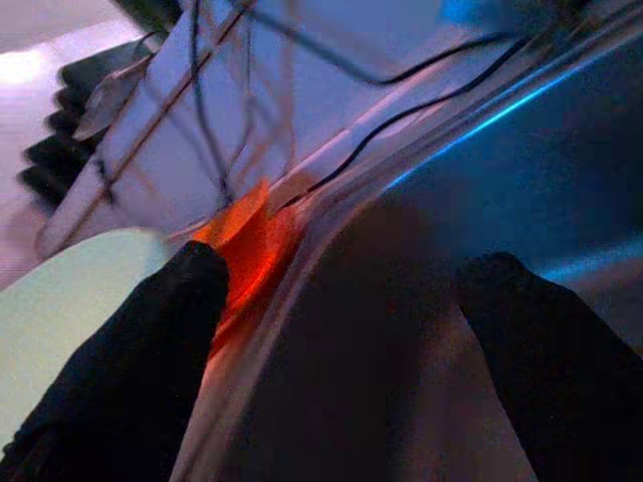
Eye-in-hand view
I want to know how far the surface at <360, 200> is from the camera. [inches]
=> 14.8 inches.
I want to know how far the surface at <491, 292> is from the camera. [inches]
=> 3.4 inches.
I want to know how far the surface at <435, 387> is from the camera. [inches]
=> 13.3 inches.
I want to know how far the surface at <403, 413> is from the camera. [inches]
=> 12.6 inches.
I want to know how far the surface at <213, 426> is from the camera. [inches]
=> 10.4 inches.
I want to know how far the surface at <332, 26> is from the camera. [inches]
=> 13.8 inches.
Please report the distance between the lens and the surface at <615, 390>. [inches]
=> 2.4 inches.
